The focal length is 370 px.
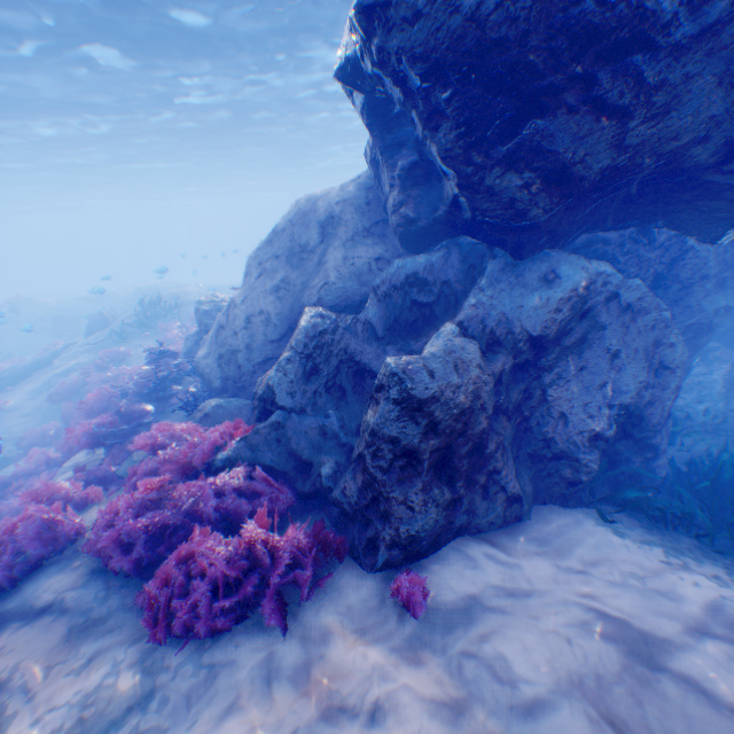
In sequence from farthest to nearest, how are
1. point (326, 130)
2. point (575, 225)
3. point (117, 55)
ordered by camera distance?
1. point (326, 130)
2. point (117, 55)
3. point (575, 225)

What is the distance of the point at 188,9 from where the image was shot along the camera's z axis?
39.5ft

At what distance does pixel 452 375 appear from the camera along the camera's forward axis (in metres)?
4.34

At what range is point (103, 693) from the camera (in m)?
3.17

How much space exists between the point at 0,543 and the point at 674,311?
1186cm

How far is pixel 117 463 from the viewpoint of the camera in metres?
7.32

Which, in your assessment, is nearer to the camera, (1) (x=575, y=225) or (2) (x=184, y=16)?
(1) (x=575, y=225)

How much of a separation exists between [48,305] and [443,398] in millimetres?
34360

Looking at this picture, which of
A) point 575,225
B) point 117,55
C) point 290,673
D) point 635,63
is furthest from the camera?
point 117,55

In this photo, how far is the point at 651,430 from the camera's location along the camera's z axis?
598cm

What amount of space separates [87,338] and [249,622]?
20856 millimetres

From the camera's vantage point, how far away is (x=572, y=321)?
5379 mm

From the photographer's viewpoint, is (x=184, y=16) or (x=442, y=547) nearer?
(x=442, y=547)

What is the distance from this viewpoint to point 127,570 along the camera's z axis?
4297 millimetres

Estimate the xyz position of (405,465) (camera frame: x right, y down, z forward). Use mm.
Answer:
(451, 1150, 4305)

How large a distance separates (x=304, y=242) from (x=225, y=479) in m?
5.23

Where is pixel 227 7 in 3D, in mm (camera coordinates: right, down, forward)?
(-4616, -11909, 12156)

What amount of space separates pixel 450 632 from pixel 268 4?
57.4ft

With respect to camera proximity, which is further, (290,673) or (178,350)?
(178,350)

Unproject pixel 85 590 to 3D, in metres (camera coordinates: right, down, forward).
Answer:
(-3.18, 2.52, 4.14)

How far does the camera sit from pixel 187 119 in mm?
22375

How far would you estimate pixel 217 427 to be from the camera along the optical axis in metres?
5.70

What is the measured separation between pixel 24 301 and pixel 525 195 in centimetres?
3522
